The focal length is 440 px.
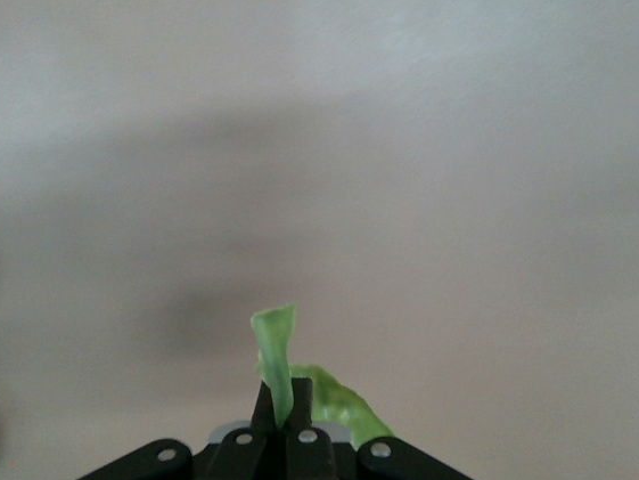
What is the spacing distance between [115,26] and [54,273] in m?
0.236

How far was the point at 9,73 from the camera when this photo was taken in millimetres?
364

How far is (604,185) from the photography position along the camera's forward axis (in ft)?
1.243

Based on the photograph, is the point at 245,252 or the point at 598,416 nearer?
the point at 245,252

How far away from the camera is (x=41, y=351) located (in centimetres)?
45.4

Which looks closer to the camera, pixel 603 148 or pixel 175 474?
pixel 175 474

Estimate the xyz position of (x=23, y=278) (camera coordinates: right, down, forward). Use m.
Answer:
(-0.291, 0.038, 0.427)

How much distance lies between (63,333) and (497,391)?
0.448 meters

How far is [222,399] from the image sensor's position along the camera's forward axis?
1.527ft

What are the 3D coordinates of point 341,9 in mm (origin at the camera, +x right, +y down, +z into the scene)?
(17, -180, 341)

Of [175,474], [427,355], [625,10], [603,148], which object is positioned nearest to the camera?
[175,474]

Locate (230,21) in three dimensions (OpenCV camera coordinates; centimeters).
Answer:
(-7.1, -17.4, 34.7)

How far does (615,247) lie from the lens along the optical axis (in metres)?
0.397

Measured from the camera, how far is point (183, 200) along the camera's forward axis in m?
0.395

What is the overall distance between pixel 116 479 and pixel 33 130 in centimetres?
37.8

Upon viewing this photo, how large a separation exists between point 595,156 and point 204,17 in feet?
1.124

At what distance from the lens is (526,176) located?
37.8cm

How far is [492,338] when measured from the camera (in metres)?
0.431

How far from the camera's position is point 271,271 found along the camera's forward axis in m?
0.415

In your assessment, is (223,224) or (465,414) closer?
(223,224)

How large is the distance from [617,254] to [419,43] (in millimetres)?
260

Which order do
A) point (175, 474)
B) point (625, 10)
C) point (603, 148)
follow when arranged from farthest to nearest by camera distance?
point (603, 148) → point (625, 10) → point (175, 474)

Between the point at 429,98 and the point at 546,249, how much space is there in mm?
174
